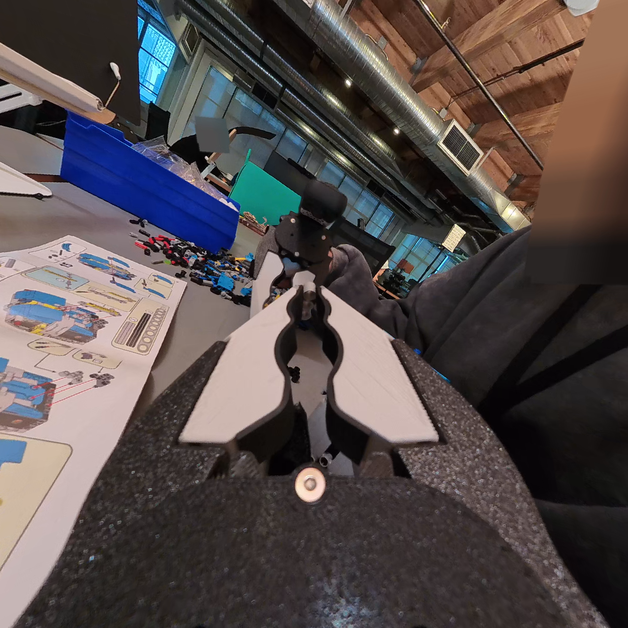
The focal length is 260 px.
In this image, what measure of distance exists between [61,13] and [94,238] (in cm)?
22.8

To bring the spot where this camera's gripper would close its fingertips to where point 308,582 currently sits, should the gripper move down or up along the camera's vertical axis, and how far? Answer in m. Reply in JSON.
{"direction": "down", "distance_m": 0.055}

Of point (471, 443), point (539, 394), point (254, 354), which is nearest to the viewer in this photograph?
point (471, 443)

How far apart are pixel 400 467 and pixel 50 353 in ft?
0.634

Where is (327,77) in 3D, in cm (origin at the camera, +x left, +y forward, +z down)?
(-22.7, 439.9, -395.6)

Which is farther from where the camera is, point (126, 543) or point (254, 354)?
point (254, 354)

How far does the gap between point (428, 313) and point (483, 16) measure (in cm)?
394.5

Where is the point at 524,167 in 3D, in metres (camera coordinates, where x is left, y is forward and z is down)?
(-3.185, 3.993, -2.213)

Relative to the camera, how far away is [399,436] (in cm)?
6.4

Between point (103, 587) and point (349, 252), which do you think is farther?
point (349, 252)

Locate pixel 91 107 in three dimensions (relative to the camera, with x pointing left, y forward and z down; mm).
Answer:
(266, 315, -247)

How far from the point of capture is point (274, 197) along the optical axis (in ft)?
4.660

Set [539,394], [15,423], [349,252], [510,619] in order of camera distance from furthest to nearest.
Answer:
[349,252] > [539,394] > [15,423] > [510,619]

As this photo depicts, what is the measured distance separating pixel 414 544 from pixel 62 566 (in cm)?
5.9

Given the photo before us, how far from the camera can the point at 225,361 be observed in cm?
8.6

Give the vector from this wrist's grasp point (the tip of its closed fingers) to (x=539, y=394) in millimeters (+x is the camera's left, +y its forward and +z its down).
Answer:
(-223, 108, 95)

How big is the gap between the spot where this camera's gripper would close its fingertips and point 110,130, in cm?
65.0

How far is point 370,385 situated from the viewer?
77 mm

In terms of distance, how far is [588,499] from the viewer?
211 mm

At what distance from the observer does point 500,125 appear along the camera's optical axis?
3516mm

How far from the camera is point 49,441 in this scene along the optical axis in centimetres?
12.0

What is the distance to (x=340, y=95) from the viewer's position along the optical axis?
4.561m

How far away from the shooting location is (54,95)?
285 millimetres

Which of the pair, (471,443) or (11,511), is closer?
(471,443)

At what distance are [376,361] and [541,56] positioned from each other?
4.241 m

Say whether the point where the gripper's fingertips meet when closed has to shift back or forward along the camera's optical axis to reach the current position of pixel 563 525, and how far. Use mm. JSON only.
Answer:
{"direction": "forward", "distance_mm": 39}
